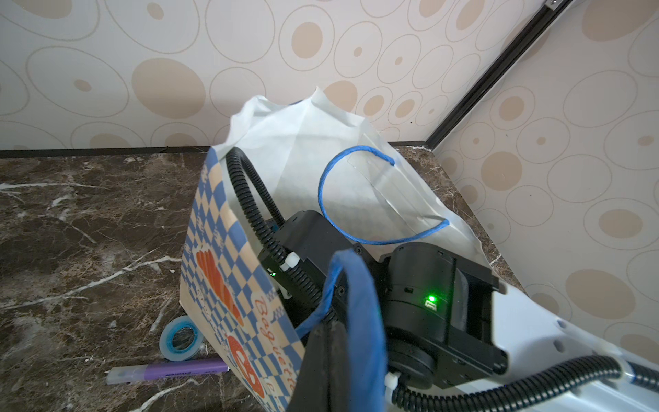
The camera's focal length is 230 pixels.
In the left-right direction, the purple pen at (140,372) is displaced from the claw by 22.2 centimetres to the left.
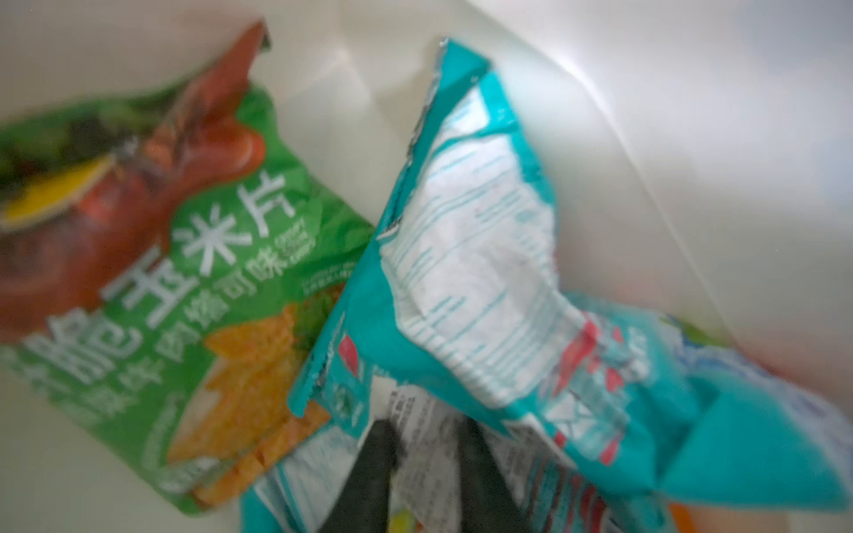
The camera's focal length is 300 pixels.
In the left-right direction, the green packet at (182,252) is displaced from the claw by 6.6 centimetres to the left.
